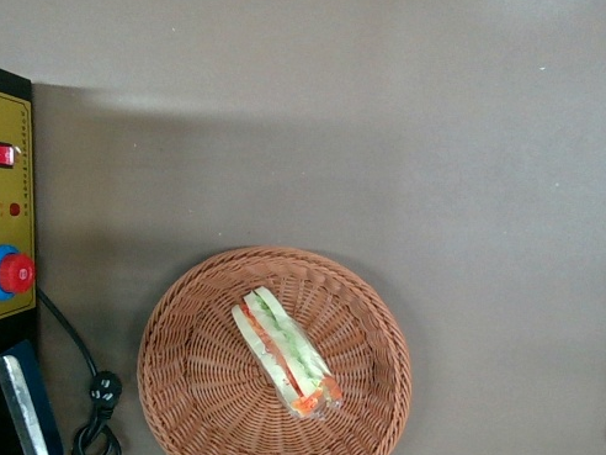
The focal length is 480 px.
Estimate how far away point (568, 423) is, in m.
0.544
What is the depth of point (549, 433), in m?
0.548
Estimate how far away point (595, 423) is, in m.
0.542
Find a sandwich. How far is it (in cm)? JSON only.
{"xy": [286, 370], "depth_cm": 44.2}
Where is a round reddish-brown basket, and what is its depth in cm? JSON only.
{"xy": [193, 437], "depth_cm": 54.7}
